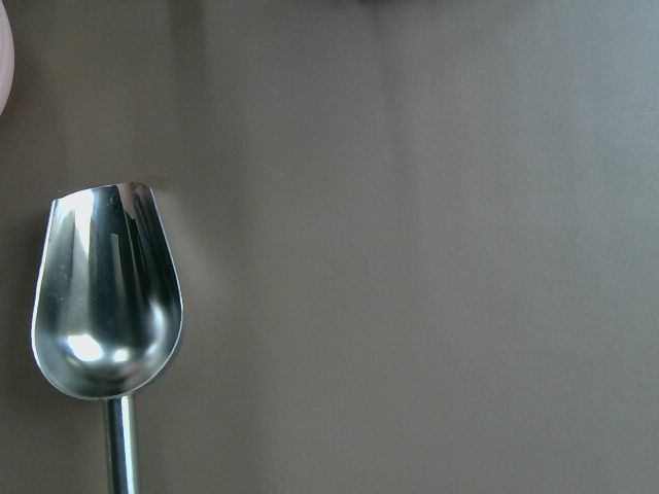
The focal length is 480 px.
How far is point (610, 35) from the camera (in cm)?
35.4
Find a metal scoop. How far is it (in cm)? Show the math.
Location: (108, 308)
Opposite edges: (32, 326), (176, 345)
Span in the image = √((176 - 32)² + (345 - 326)²) = 145 px
Real span ≈ 9.2 cm
Distance = focal length × real span / span in the image = 480 × 9.2 / 145 = 30.5 cm
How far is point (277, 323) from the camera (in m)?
0.342
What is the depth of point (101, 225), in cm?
32.8
